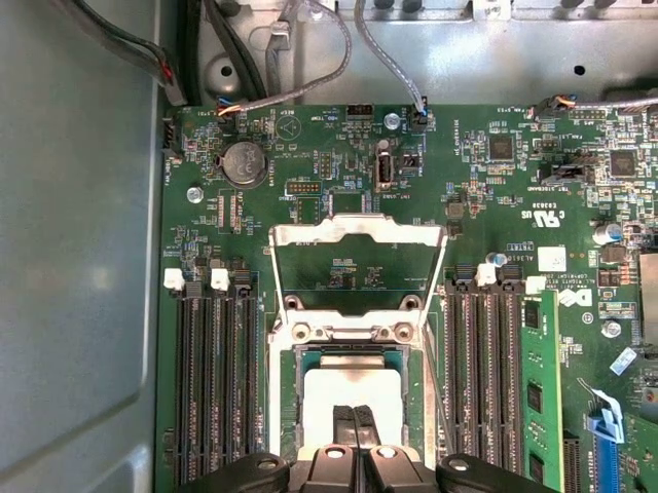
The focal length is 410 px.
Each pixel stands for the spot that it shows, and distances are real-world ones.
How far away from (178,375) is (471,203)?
15.8cm

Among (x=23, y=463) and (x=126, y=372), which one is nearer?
(x=23, y=463)

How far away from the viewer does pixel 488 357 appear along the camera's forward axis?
18.4 cm

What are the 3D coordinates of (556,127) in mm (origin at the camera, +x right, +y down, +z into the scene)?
(110, -60, 195)

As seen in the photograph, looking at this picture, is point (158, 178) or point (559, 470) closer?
point (559, 470)

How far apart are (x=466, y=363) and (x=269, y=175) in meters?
0.127

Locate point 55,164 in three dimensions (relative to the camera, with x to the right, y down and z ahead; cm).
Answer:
(-8.5, -2.7, 12.5)

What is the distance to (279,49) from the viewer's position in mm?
216

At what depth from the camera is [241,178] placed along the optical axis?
7.47 inches

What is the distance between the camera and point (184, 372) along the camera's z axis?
7.30 inches

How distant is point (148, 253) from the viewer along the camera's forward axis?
0.613 feet

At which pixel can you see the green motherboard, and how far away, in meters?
[473,196], 0.193 meters

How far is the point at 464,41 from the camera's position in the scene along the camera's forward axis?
0.213m

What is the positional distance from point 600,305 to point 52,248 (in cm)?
22.3

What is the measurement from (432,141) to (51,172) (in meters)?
0.155

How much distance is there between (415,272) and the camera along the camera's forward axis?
191 millimetres

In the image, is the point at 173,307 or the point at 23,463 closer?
the point at 23,463

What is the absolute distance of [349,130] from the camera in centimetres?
19.6
